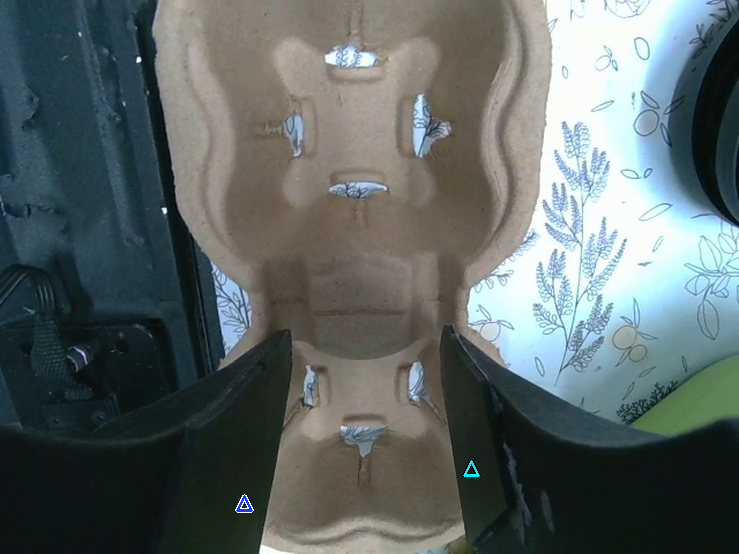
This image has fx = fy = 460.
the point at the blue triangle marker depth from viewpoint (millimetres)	96
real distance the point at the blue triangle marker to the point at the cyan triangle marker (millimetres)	52
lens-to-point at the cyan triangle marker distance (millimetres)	106
